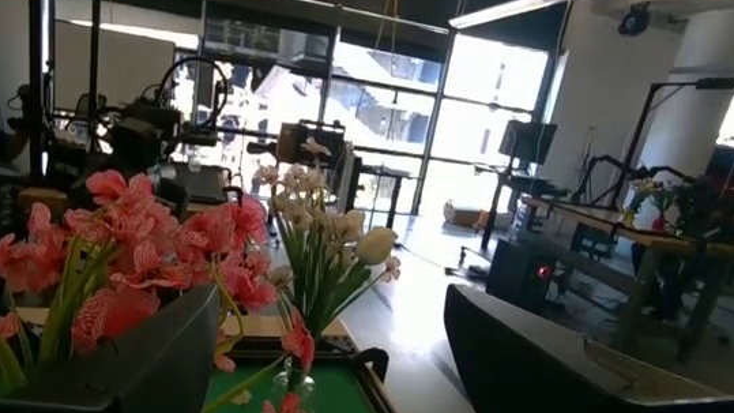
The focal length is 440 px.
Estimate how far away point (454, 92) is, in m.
5.00
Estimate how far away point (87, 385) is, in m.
0.06
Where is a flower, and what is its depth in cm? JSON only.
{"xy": [375, 247], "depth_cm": 45.8}
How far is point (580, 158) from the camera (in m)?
4.49
